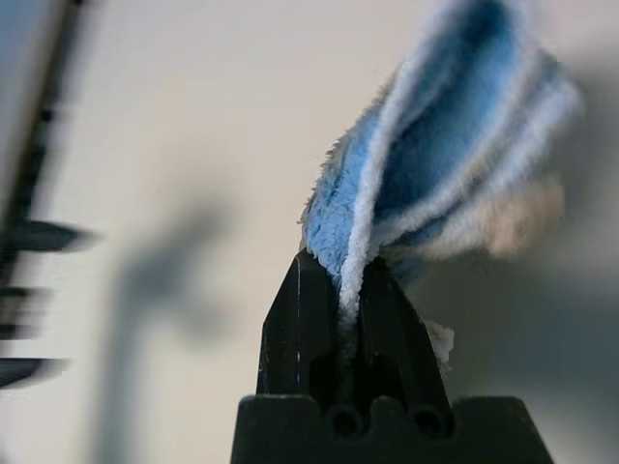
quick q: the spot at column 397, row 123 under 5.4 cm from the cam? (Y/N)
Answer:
N
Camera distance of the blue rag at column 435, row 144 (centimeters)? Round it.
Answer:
11 cm.
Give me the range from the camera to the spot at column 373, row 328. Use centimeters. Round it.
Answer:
Somewhere near 9 cm.
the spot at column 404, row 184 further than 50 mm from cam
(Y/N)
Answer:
Y
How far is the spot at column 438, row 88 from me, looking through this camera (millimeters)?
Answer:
That's 107 mm.
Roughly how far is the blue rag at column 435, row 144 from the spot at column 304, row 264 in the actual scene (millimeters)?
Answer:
About 51 mm apart.
